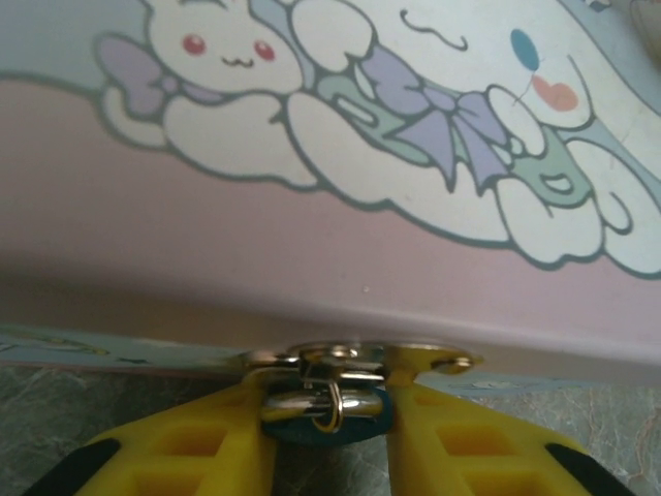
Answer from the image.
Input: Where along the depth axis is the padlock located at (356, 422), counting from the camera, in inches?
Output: about 3 in
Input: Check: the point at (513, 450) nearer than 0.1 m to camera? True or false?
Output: true
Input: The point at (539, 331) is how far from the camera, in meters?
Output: about 0.06 m
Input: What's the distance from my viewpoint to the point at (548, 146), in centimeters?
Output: about 8 cm
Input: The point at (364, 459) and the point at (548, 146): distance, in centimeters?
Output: about 8 cm
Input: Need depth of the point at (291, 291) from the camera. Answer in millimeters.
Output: about 48 mm
